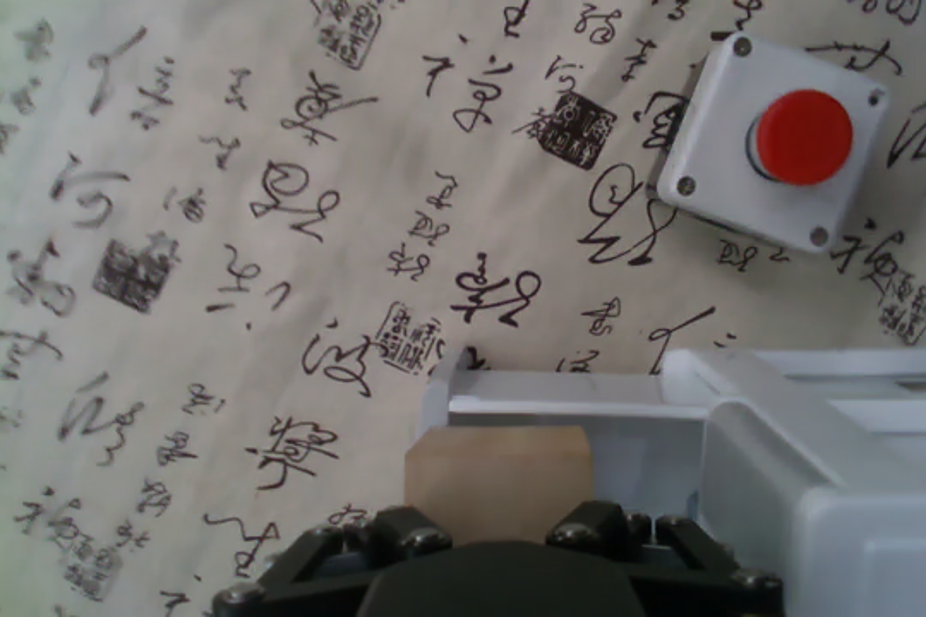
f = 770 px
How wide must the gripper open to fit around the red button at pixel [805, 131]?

3.2 centimeters.

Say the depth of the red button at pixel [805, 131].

26.8 centimeters.

